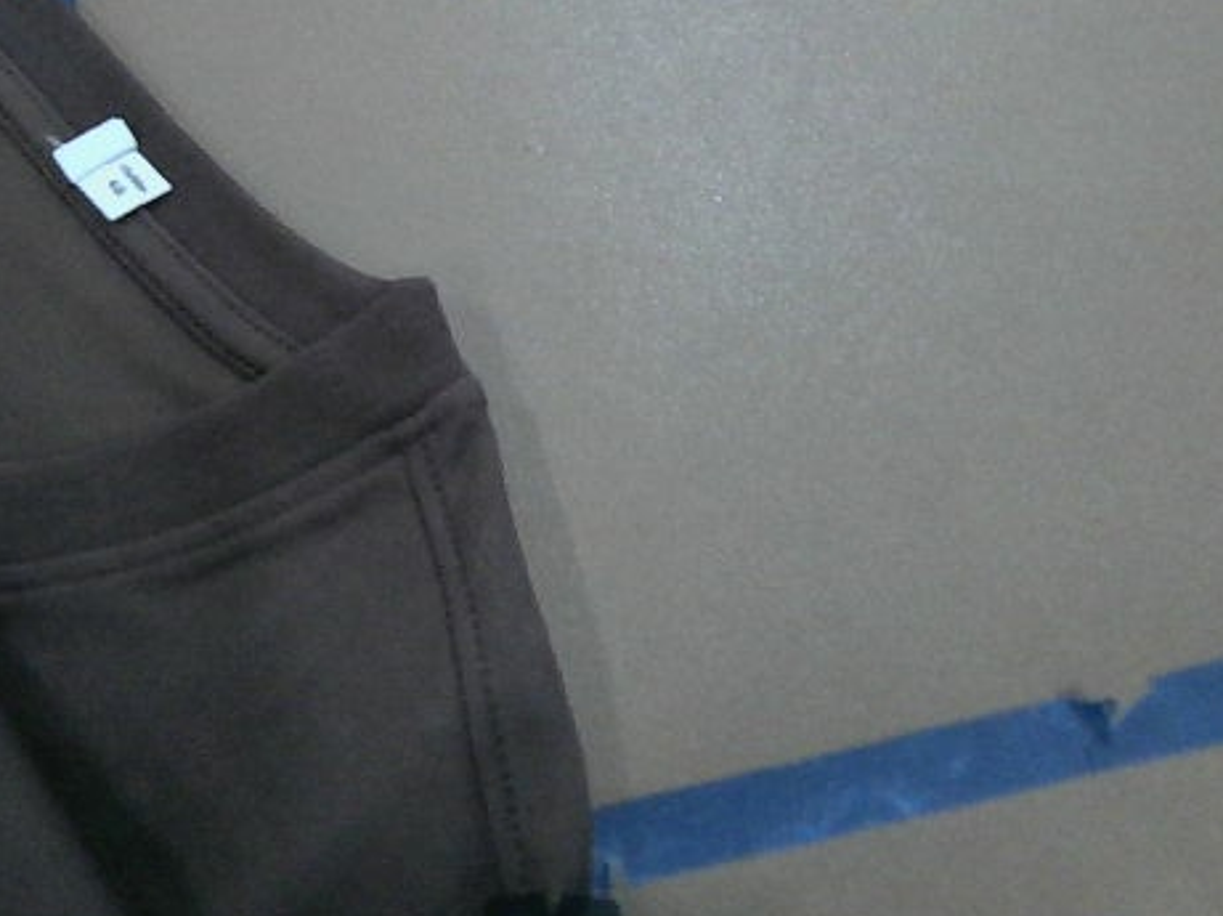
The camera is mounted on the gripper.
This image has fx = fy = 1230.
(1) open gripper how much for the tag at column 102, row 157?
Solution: 11 millimeters.
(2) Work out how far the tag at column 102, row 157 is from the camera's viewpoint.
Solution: 212 millimeters.
